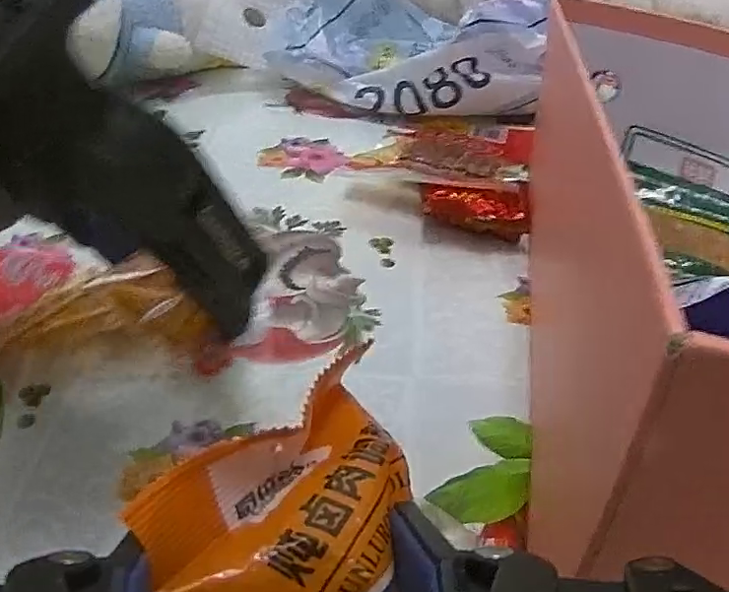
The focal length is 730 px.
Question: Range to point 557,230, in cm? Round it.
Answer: 27 centimeters

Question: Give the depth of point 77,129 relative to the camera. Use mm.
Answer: 168 millimeters

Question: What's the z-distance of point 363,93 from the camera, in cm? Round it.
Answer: 49 centimeters

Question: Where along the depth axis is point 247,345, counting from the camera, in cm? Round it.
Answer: 29 centimeters

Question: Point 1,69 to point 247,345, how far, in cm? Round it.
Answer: 17 centimeters

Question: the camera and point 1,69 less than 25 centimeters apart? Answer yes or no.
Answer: yes

